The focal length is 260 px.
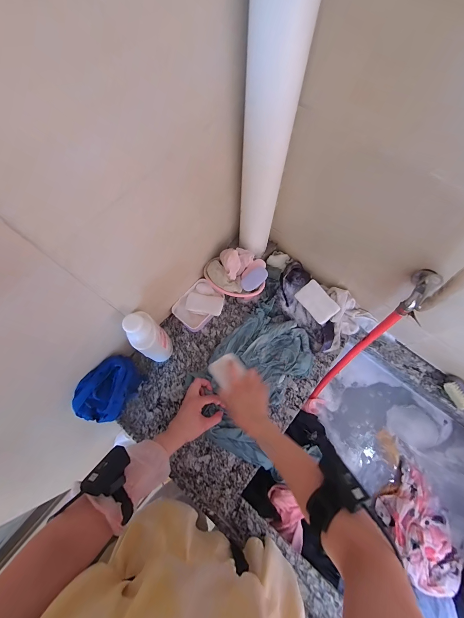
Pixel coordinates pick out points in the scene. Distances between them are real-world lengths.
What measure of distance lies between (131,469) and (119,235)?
377 millimetres

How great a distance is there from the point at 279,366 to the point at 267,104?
20.19 inches

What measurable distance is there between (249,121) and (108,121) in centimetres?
21.2

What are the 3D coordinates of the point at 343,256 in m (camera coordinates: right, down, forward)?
(0.263, -0.124, 0.610)

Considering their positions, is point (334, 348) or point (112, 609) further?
point (334, 348)

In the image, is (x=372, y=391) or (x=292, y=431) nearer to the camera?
(x=292, y=431)

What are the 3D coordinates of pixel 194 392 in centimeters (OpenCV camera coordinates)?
(-8.5, 19.1, 59.2)

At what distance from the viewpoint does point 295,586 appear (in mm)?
485

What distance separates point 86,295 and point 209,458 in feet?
1.427

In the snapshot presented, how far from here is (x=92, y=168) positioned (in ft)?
0.923

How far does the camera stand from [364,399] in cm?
74.7

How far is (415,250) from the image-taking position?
18.40 inches

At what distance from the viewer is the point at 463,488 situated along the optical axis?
670mm

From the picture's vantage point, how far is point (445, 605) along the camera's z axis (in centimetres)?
55.7

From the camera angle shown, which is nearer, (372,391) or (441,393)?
(441,393)

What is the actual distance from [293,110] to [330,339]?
1.595 feet

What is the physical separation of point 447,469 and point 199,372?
0.713 m

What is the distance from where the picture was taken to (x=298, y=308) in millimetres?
695

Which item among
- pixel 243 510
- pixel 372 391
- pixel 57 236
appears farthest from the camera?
pixel 372 391

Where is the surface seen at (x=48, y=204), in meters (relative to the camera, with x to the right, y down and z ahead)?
(-0.182, -0.105, 0.259)

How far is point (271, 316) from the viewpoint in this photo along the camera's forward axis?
68.2cm

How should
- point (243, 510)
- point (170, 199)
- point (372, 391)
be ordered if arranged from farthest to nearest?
point (372, 391) → point (243, 510) → point (170, 199)

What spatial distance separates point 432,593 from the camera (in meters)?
0.555
